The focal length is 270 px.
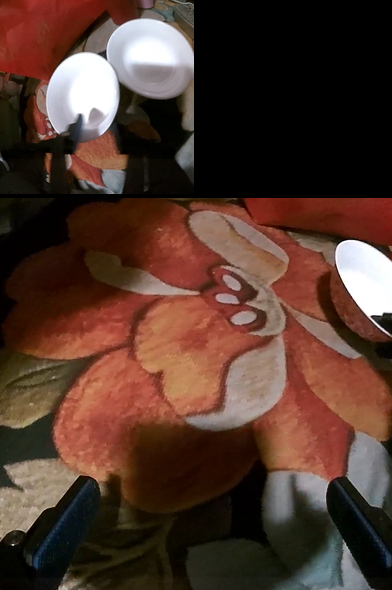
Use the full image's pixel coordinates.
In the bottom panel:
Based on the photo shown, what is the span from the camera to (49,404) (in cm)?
14.6

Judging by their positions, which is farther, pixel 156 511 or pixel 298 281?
pixel 298 281

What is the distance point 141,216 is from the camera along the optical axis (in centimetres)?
22.1

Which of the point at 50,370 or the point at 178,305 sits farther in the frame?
the point at 178,305

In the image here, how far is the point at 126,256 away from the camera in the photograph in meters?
0.198

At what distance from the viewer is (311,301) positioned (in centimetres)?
22.6

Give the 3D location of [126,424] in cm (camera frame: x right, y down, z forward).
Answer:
(-4.0, 1.7, 15.3)

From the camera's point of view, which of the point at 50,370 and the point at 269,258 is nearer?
the point at 50,370

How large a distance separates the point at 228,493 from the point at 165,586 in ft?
0.217

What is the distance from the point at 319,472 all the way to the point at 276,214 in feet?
0.853

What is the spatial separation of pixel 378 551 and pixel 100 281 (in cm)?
22.1

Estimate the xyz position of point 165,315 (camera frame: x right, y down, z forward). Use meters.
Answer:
(-0.021, -0.054, 0.185)

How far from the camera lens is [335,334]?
0.218 m

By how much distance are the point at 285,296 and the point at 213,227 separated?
0.103 metres

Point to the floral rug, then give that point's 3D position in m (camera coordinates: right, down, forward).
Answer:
[172,353], at (-0.015, -0.026, 0.175)

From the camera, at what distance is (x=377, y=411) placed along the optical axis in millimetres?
199

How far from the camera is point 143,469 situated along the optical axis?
5.74 inches

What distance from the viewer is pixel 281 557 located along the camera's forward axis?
0.141 metres
